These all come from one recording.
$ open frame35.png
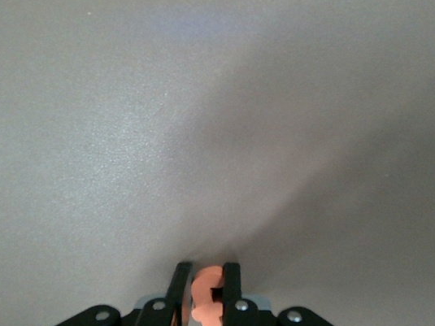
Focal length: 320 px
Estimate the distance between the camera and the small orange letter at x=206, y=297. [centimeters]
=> 14.9
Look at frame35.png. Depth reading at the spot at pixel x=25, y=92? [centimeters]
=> 15.6
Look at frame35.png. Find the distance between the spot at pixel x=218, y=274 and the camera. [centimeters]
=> 15.1
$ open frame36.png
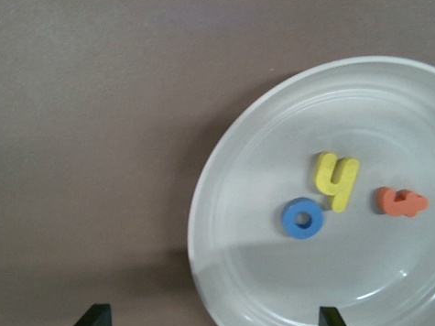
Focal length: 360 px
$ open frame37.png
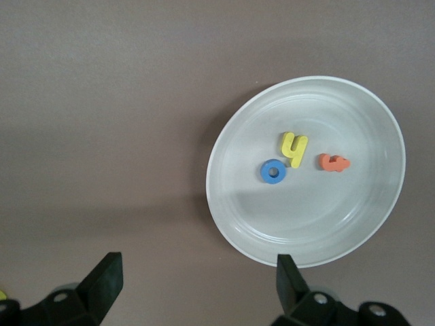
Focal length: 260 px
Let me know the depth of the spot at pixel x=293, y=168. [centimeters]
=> 27.4
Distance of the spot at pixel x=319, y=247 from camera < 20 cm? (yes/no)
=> no
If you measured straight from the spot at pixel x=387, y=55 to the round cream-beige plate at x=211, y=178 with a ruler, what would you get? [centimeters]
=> 20.7
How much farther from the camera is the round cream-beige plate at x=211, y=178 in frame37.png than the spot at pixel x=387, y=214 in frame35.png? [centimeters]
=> 10.3
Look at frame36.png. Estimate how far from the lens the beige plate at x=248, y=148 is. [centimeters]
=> 20.2
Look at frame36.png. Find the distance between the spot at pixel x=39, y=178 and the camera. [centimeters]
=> 21.2
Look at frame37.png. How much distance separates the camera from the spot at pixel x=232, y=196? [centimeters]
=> 27.4
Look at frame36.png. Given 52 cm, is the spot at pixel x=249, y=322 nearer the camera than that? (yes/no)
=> yes
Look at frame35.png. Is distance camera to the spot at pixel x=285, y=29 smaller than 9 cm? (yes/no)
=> no
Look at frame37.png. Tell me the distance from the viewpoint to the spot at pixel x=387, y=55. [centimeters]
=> 25.2
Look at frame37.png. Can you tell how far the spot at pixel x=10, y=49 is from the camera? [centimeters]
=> 23.1
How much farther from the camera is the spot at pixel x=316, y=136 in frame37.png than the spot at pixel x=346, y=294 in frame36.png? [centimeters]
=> 3.6
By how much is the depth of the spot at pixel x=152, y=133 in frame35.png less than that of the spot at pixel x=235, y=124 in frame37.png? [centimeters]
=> 8.8
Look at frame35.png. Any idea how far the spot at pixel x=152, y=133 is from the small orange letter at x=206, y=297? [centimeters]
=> 8.2
